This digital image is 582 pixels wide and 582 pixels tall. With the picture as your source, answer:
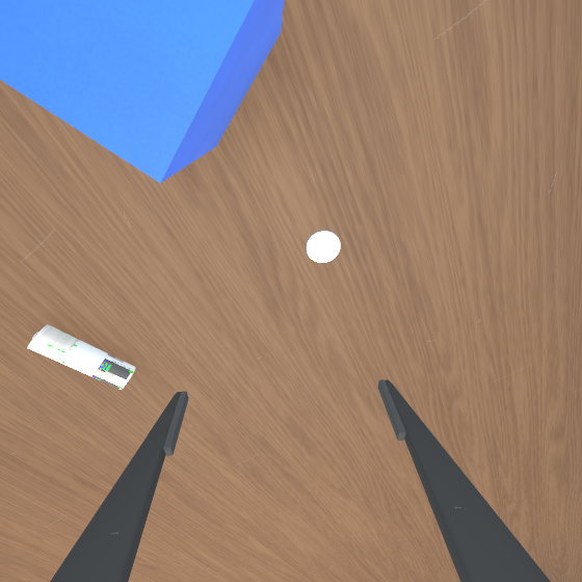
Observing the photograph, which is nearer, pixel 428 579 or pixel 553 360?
pixel 553 360

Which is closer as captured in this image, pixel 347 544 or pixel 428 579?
pixel 347 544

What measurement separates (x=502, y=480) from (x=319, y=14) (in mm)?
473

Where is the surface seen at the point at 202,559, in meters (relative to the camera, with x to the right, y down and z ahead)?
(-0.125, 0.378, 0.426)

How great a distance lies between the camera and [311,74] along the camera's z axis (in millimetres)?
145

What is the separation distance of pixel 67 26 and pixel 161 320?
174mm

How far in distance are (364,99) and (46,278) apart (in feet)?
0.71

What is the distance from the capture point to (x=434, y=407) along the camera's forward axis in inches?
10.99

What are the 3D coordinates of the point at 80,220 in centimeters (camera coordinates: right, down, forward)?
(-12.2, -4.1, 17.5)

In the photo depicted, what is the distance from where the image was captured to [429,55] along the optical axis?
0.14 meters

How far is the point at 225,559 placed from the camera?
0.43 meters

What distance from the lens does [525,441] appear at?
0.32 meters

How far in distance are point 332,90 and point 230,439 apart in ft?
0.94

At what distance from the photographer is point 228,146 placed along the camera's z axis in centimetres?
15.9

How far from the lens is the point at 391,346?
0.24 metres

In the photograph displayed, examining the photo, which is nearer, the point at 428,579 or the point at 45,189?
the point at 45,189

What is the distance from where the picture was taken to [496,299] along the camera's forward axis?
8.64 inches
